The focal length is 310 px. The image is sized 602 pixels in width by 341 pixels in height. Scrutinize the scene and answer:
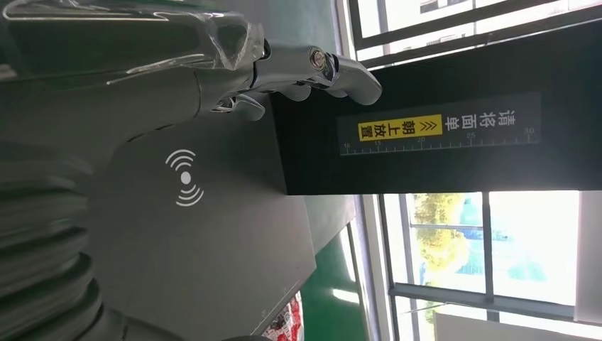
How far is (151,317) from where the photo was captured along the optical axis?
8.55 inches
